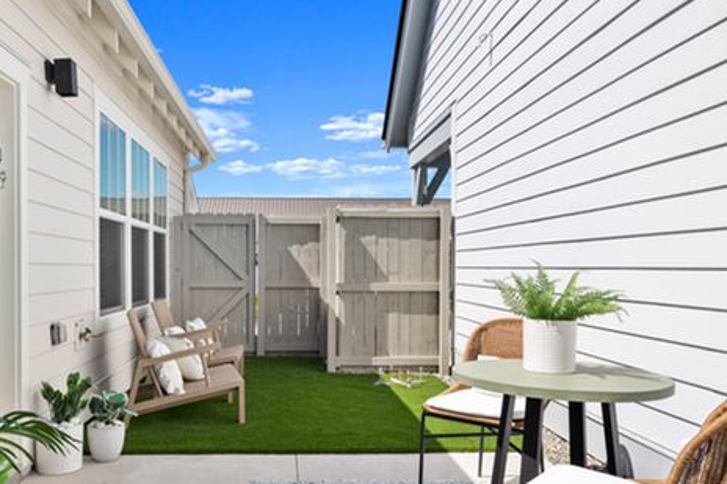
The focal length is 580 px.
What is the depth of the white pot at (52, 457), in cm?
322.5
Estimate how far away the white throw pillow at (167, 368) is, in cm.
415.6
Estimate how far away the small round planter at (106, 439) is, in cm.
339.2
